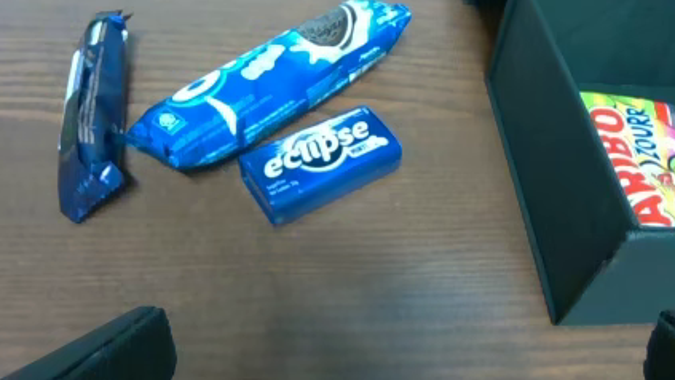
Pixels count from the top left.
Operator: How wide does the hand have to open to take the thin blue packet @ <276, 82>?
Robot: 1.7 inches
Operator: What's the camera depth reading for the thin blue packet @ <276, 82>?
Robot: 11.1 inches
